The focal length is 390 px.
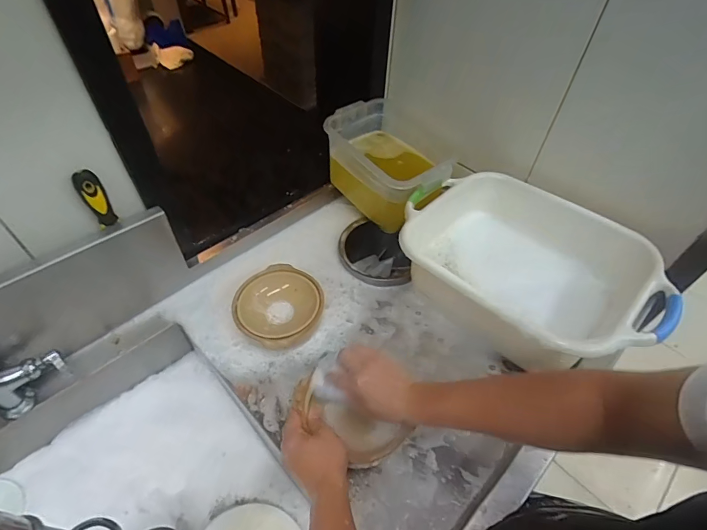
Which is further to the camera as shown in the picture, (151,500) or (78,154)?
(151,500)

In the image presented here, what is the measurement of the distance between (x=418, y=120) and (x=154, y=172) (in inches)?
22.13

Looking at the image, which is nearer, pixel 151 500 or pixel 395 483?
pixel 395 483

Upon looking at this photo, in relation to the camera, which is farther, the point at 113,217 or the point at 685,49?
the point at 685,49

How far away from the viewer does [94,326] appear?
715 mm

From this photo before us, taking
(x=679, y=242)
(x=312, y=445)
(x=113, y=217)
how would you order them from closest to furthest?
(x=312, y=445) → (x=113, y=217) → (x=679, y=242)

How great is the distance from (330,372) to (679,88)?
2.784 ft

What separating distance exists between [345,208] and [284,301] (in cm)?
29.7

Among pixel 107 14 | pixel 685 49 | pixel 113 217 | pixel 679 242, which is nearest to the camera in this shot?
pixel 113 217

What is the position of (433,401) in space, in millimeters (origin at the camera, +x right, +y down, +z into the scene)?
(105, 180, 513)

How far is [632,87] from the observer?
736mm

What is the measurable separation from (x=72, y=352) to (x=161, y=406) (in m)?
0.178

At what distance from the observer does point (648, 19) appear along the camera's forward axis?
0.628 m

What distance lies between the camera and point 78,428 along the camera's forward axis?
0.696 meters

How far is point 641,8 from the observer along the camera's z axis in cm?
60.7

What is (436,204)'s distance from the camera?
29.73 inches

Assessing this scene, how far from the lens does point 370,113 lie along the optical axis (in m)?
0.899

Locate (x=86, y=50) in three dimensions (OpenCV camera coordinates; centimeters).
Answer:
(-33.5, -26.9, 49.3)

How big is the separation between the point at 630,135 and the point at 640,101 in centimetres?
6.7

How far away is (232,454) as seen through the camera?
2.231 ft

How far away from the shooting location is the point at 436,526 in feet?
1.726

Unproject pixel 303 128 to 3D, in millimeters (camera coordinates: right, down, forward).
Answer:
(-120, -325, 938)

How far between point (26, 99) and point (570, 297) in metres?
0.899
